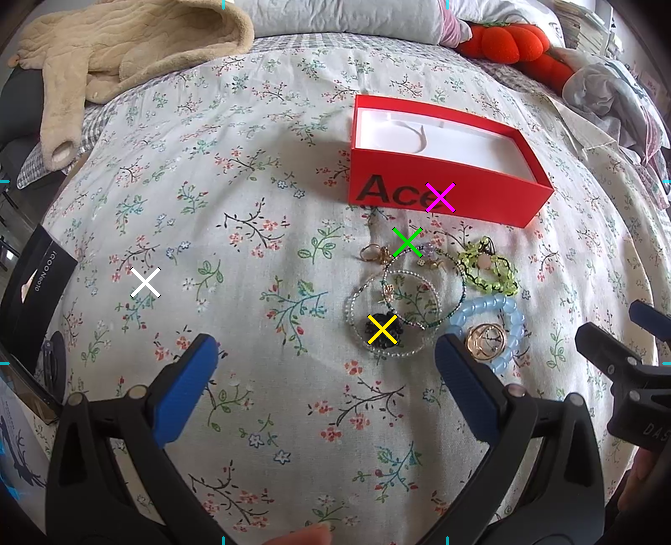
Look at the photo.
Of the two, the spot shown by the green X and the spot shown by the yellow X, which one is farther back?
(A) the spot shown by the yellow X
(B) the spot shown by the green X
(B)
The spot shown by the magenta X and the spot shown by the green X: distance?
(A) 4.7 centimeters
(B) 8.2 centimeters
(A)
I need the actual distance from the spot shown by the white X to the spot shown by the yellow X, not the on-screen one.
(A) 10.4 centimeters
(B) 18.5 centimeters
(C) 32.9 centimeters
(B)
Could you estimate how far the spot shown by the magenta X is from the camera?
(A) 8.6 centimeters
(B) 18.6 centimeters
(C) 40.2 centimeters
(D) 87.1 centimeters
(B)
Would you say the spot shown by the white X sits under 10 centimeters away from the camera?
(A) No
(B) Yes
(A)
